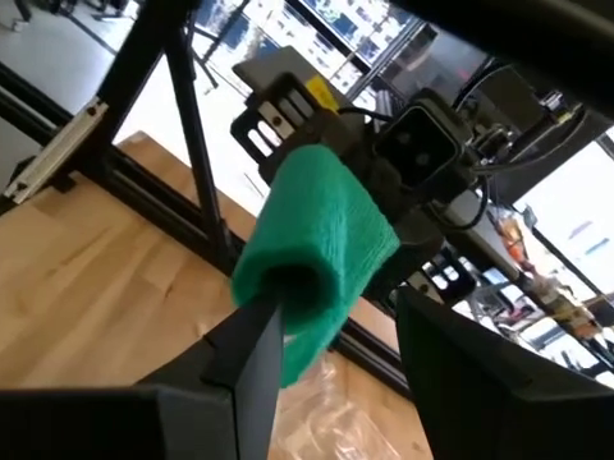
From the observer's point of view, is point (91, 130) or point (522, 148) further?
point (522, 148)

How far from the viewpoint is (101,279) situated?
45.7cm

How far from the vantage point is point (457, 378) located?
72mm

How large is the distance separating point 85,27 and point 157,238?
8.075 feet

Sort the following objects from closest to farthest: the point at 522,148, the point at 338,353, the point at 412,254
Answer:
the point at 412,254
the point at 338,353
the point at 522,148

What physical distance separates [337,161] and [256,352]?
0.126 metres

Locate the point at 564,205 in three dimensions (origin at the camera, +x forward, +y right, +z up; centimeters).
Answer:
(348.6, 217.8, 21.0)

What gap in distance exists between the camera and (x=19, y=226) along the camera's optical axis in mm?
432

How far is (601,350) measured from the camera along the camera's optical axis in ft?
7.613

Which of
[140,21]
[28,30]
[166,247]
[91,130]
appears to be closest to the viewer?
[140,21]

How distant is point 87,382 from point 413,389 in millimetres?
373

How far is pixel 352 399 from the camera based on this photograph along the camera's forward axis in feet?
1.978

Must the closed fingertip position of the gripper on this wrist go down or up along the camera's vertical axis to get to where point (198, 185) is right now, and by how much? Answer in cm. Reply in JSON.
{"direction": "up", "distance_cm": 7.6}

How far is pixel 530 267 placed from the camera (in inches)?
85.62

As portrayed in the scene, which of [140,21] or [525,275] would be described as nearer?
[140,21]

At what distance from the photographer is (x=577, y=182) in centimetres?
341.5

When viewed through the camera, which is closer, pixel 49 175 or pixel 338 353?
pixel 49 175

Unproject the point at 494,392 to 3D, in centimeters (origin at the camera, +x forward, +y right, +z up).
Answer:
(6.1, 2.8, -2.4)

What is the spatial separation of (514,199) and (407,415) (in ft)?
10.972

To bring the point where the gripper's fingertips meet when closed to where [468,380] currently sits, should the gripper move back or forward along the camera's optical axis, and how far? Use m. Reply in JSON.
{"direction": "back", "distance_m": 0.041}

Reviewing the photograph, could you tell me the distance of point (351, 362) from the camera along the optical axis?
26.15 inches

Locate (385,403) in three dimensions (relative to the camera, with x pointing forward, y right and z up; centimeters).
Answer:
(65.0, 12.4, -27.3)

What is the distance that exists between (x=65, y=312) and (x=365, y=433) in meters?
0.405

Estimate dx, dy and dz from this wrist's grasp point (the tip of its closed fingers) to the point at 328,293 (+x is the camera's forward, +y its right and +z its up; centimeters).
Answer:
(1.4, -0.4, 0.0)

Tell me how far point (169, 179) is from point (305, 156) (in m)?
0.530

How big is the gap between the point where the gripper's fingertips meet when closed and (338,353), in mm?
576

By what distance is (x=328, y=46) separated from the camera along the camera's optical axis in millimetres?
2987
